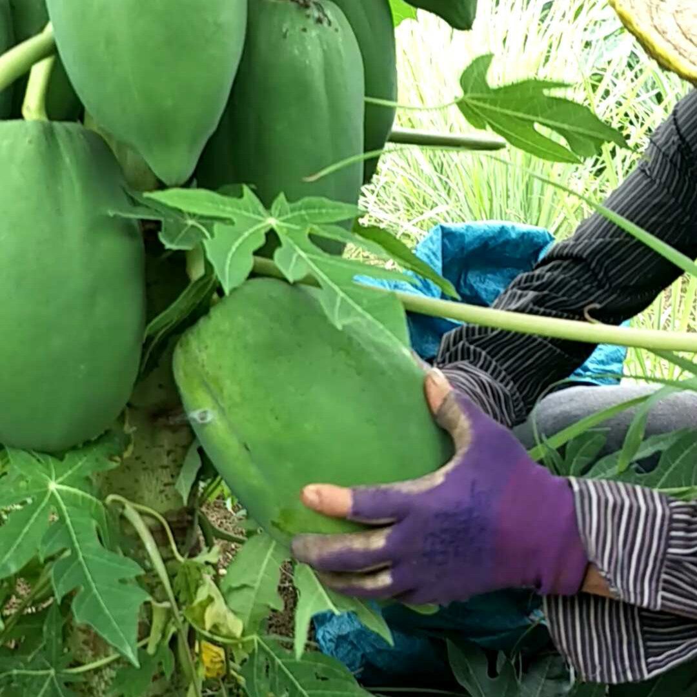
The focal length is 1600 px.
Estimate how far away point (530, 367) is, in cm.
176.0
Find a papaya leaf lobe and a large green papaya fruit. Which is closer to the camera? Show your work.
Papaya leaf lobe: pixel (532, 112), depth ≈ 114.9 cm
Large green papaya fruit: pixel (301, 403), depth ≈ 103.4 cm
Depths: 103.4 < 114.9
Answer: large green papaya fruit
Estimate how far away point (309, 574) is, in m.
1.128
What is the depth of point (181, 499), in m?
1.242
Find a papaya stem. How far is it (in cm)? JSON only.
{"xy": [445, 139], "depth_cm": 130.3}
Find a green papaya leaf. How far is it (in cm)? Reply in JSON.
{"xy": [292, 251], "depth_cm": 97.3}
